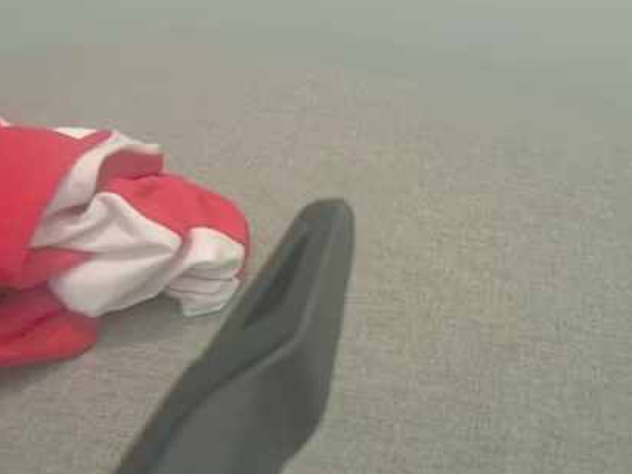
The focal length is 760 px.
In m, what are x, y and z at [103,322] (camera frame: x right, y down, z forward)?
(-0.067, 0.027, 0.276)

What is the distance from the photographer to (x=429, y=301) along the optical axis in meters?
0.28

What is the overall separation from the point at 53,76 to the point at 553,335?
0.31 m

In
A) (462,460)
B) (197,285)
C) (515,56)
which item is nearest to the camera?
(462,460)

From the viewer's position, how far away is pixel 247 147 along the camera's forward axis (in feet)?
1.24

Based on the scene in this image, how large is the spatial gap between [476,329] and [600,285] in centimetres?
5.9

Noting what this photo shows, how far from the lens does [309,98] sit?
1.419 feet

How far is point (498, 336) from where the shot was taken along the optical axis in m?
0.26

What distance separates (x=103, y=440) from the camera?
0.24m

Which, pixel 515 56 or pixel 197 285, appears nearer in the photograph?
pixel 197 285

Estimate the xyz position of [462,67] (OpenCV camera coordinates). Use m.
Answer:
(0.139, -0.164, 0.720)

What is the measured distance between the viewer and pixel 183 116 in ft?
1.33

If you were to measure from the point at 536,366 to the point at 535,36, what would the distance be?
509 millimetres

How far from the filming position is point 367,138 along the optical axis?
1.279 ft

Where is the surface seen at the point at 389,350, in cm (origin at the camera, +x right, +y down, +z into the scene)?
(2.5, 3.8, 26.0)

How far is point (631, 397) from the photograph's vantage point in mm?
241

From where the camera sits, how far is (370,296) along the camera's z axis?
281mm

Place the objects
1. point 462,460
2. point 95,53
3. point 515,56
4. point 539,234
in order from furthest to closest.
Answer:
1. point 515,56
2. point 95,53
3. point 539,234
4. point 462,460

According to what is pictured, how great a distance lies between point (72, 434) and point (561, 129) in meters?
0.29

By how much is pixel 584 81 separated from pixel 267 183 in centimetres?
46.1

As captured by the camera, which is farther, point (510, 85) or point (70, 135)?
point (510, 85)

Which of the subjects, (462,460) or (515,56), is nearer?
(462,460)
